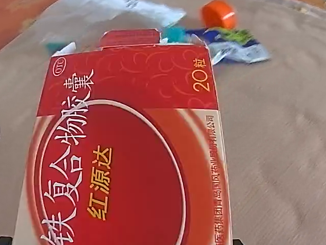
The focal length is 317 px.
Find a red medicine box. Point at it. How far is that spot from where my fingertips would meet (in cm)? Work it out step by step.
Where the fingertips would meet: at (119, 242), depth ≈ 12.9 cm
Red medicine box: at (122, 204), depth ≈ 10.3 cm
Ahead = object depth - fingertip depth = 10.3 - 12.9 = -2.6 cm
Right of the fingertips ≈ 0.1 cm
Down from the fingertips ≈ -2.0 cm
Straight-line distance = √(ahead² + right² + down²) = √((-2.6)² + 0.1² + (-2.0)²) = 3.3 cm
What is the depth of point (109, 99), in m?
0.120
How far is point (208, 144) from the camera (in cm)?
10.7
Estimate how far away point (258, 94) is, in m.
0.314
